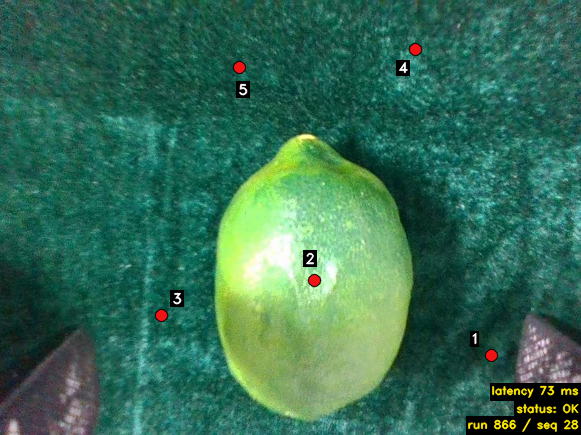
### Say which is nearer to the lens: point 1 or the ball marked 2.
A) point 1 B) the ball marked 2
B)

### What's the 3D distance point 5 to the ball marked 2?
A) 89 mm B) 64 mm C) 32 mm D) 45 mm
A)

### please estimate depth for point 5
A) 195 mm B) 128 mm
A)

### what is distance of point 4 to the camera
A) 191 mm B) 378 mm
A)

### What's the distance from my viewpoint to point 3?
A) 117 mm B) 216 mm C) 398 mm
B)

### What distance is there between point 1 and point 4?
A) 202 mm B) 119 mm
B)

